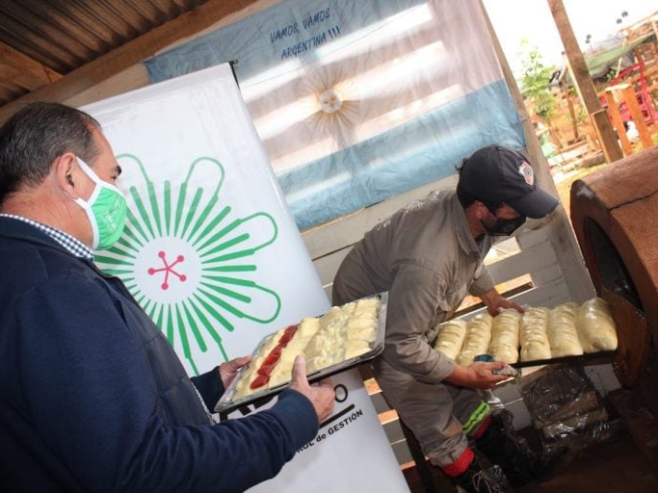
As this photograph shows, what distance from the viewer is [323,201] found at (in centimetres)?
426

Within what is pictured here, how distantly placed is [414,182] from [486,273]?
96 cm

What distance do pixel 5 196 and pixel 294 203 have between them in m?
2.85

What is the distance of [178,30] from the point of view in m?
4.37

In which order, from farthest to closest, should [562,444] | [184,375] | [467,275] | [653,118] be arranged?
[653,118], [562,444], [467,275], [184,375]

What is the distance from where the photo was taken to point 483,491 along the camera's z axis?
2954mm

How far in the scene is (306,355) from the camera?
2.44 meters

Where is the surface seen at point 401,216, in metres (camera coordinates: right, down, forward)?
(0.40, -0.17, 2.99)

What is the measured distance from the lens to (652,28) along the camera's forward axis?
1295 centimetres

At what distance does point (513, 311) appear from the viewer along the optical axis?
3459 mm

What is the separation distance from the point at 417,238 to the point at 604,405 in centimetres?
209

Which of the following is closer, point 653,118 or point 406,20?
point 406,20

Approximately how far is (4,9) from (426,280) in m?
3.39

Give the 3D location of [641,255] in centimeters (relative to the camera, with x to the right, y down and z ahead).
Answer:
(119, 3, 203)

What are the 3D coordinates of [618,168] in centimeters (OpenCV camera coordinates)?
(127, -35, 236)

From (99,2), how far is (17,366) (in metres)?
3.49

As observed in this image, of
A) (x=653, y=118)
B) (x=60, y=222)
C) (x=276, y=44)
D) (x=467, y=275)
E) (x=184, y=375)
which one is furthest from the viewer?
(x=653, y=118)

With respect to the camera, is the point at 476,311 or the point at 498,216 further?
the point at 476,311

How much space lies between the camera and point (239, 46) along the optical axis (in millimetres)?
4264

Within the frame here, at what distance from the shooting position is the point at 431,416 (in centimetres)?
290

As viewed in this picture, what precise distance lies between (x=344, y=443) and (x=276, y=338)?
0.70 metres

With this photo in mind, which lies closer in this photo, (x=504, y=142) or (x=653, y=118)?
(x=504, y=142)

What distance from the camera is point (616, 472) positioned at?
3303mm
